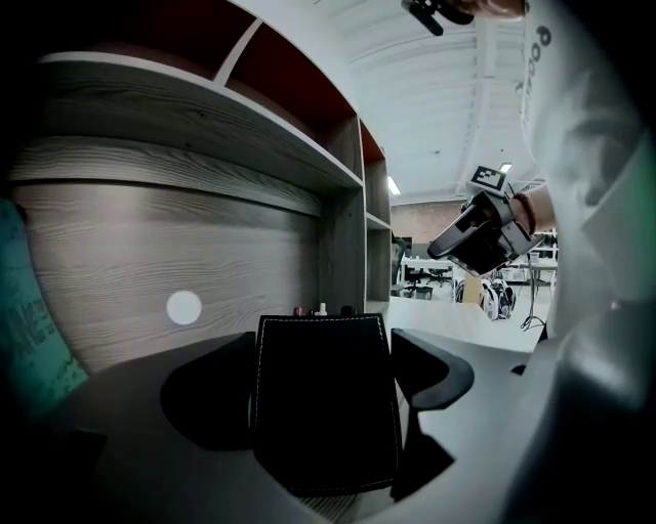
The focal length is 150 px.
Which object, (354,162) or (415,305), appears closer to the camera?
(354,162)

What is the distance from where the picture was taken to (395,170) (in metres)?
3.20

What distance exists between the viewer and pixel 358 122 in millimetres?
307

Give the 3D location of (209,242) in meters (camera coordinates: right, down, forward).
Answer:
(-0.171, -0.025, 0.196)

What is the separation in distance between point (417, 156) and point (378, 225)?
131.86 inches

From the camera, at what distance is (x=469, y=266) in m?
0.20

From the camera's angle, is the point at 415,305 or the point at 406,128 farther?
the point at 406,128

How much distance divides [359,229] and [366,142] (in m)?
0.33

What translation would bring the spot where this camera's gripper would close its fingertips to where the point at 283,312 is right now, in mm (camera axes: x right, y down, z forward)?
(-98, 61, 203)

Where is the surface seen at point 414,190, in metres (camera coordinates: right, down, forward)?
(2.675, -2.058, 4.064)

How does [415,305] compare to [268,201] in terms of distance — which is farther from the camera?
[415,305]

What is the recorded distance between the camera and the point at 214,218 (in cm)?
20.0

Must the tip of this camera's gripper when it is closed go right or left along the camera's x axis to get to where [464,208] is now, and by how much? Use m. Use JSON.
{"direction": "right", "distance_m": 0.247}

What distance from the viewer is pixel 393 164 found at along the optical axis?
2973 mm

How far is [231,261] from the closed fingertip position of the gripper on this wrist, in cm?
20.3

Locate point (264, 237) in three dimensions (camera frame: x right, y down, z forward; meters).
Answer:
(-0.113, -0.039, 0.275)

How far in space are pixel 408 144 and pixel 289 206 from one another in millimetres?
3218

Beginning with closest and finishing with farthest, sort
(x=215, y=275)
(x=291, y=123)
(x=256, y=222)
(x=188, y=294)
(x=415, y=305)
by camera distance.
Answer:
(x=188, y=294), (x=215, y=275), (x=256, y=222), (x=291, y=123), (x=415, y=305)

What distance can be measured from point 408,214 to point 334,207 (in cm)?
502.3

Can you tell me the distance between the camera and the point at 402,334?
0.09 metres

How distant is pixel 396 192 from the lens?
3887 millimetres

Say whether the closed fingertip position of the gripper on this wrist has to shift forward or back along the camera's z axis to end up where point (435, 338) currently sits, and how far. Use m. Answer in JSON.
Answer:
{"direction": "back", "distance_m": 0.030}

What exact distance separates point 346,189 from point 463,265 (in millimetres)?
282

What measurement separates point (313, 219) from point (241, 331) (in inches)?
11.54

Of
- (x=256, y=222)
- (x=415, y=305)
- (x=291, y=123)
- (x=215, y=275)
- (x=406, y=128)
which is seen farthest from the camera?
(x=406, y=128)

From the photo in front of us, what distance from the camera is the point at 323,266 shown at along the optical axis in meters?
0.39

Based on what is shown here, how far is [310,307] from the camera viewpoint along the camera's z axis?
38.1 centimetres
